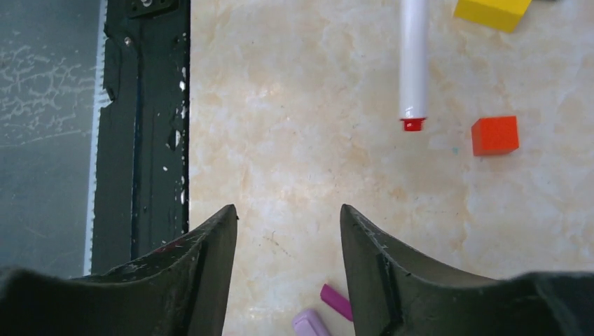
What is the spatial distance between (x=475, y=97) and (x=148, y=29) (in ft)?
1.201

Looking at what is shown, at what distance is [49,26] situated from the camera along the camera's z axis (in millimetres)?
408

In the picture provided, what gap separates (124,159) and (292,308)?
245 mm

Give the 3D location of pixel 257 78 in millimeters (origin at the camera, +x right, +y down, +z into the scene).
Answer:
(-42, -96, 316)

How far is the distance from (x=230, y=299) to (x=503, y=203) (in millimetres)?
253

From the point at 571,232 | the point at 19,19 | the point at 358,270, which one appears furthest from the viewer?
the point at 19,19

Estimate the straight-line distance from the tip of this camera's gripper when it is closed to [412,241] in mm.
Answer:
149

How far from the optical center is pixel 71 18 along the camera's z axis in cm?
40.0

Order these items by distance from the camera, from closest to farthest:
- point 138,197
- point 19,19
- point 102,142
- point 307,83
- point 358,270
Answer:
point 358,270
point 307,83
point 138,197
point 102,142
point 19,19

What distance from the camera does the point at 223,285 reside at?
0.400 ft

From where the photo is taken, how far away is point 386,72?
0.280 metres

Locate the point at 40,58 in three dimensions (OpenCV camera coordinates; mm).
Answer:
(-345, -150, 403)

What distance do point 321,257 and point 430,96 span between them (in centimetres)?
17.2

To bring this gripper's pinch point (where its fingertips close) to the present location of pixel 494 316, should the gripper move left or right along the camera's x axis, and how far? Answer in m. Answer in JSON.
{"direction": "right", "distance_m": 0.032}

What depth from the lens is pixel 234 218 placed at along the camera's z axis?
0.142 m

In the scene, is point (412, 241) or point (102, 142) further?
point (102, 142)

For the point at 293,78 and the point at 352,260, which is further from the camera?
the point at 293,78

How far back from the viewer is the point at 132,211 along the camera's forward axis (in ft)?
1.078

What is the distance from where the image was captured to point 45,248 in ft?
1.159

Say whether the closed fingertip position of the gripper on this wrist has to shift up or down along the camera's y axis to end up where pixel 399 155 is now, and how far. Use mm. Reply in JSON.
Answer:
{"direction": "up", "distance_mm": 33}

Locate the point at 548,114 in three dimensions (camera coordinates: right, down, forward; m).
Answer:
(0.200, -0.044, 0.238)

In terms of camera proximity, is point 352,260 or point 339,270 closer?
point 352,260

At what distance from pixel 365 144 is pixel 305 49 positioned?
117mm

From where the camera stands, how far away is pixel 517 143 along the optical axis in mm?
220

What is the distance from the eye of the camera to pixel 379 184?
10.49 inches

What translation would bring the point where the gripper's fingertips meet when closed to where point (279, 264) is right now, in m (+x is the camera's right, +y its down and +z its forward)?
(-0.012, 0.067, 0.131)
